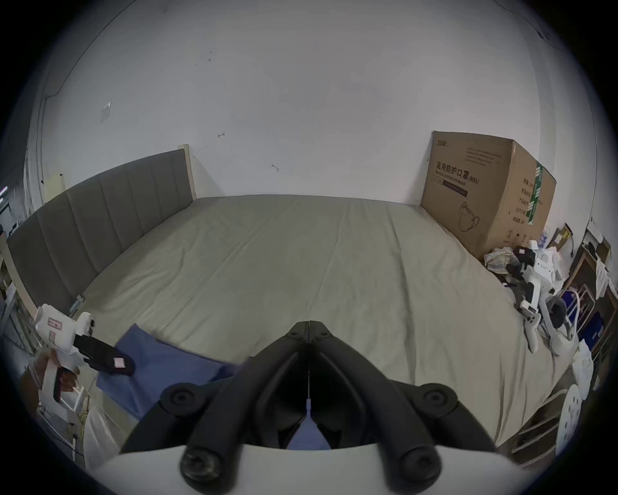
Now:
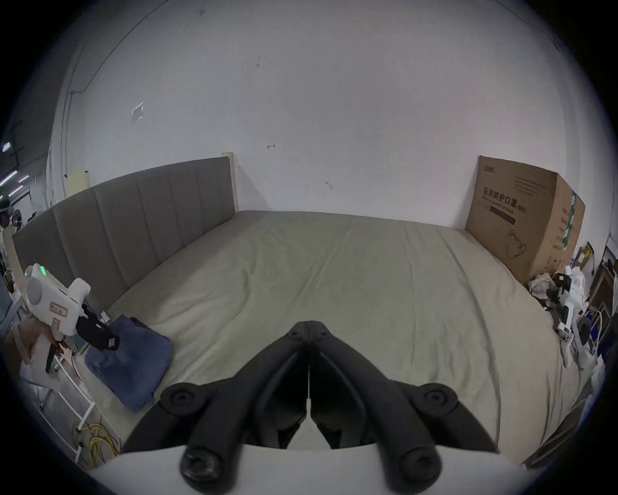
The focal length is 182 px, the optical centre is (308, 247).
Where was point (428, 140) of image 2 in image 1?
[375, 118]
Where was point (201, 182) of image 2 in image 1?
[157, 176]
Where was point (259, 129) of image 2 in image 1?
[210, 120]
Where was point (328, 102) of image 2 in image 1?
[273, 89]
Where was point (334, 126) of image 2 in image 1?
[278, 111]
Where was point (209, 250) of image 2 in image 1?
[162, 236]
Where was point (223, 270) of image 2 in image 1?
[169, 251]
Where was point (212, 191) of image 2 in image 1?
[168, 183]
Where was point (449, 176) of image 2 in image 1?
[399, 153]
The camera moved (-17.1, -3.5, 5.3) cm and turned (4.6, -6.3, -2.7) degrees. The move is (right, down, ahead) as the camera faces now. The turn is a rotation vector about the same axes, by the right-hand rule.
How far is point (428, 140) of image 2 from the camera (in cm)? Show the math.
Same point in image 1: (375, 118)
Lens distortion: too large to triangulate
Depth ≈ 73.6 cm
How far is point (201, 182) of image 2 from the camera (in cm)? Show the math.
Same point in image 1: (157, 176)
Lens distortion: too large to triangulate
Depth ≈ 73.3 cm
